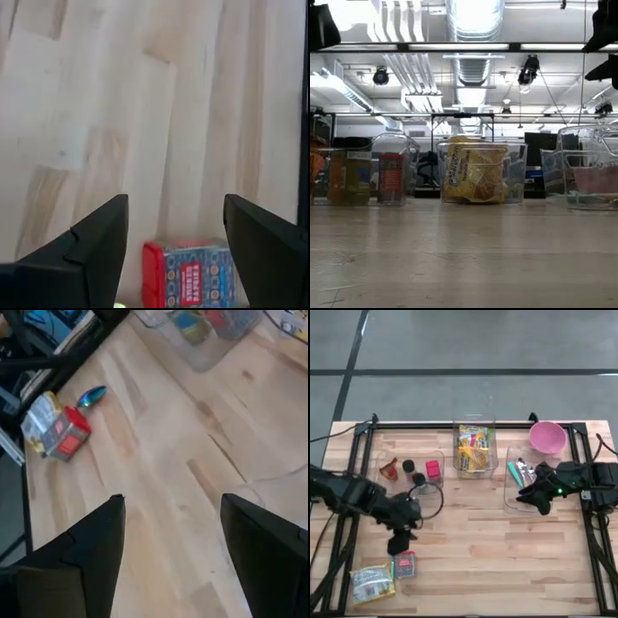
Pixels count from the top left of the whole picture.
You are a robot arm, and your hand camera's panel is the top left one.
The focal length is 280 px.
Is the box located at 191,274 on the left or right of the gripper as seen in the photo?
right
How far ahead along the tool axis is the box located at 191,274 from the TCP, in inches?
~4.1 inches
